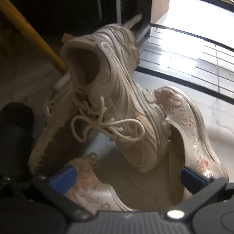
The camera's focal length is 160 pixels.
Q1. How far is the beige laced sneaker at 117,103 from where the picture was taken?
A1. The beige laced sneaker at 117,103 sits about 21.9cm away.

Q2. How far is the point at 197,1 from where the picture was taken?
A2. The point at 197,1 sits about 109.7cm away.

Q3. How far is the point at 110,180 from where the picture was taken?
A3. The point at 110,180 sits about 27.0cm away.

